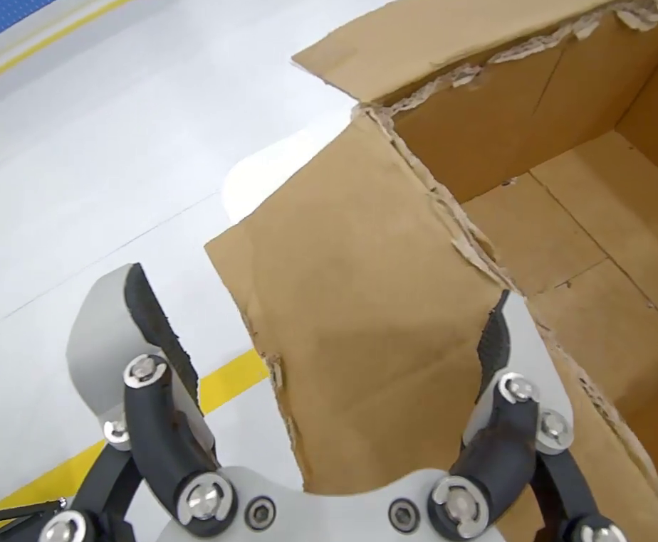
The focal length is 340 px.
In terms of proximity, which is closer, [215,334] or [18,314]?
[215,334]

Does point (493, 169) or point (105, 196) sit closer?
point (493, 169)

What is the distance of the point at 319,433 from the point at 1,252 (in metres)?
1.75

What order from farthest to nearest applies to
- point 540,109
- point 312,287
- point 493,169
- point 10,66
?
point 10,66
point 493,169
point 540,109
point 312,287

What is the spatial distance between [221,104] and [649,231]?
1552mm

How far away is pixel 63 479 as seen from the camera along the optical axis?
0.92 meters

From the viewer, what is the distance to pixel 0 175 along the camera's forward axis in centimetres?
150.2

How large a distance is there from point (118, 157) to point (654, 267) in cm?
170.6

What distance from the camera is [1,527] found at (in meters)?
0.83

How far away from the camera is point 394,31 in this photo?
230 millimetres

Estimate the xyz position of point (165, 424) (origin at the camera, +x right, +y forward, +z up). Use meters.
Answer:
(-0.035, 0.071, -0.033)

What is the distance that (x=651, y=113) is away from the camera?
304 millimetres

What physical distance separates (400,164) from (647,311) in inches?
10.31

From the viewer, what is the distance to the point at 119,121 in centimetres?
152.2

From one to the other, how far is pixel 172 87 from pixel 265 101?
49.3 cm

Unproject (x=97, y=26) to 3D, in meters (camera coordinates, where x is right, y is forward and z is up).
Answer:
(-1.362, 1.922, 1.439)

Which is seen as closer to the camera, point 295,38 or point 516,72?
point 516,72

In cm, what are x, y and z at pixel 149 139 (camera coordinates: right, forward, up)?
(-76.3, 144.0, 56.0)

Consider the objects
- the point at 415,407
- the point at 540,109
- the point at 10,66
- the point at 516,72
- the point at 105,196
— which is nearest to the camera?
the point at 415,407

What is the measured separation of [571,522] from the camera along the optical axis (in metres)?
0.07

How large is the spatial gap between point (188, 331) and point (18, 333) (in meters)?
0.66

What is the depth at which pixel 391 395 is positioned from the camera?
14.8cm

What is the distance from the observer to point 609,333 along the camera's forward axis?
0.26m
